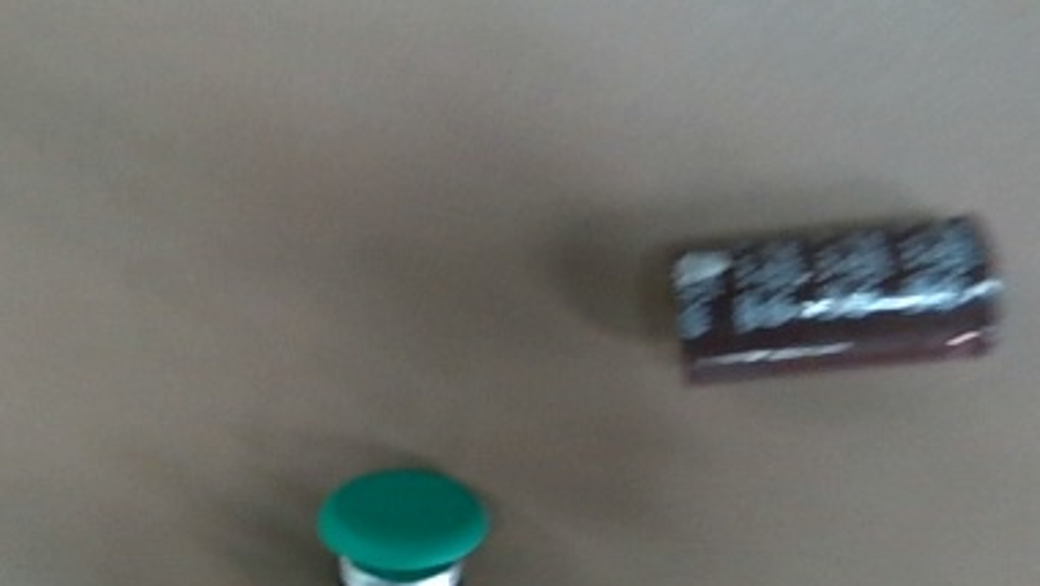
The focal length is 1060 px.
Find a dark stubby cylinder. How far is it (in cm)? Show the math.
Pixel: (871, 294)
Opposite edges: (679, 314), (1001, 282)
Size in pixels = sqrt((1001 - 679)^2 + (314 - 282)^2) = 324 px
Actual size: about 6.2 cm
Depth = focal length * actual size / size in pixels = 1060 * 6.2 / 324 = 20.3 cm
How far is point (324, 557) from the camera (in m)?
0.273
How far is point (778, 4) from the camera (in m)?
0.219
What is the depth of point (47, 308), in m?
0.262
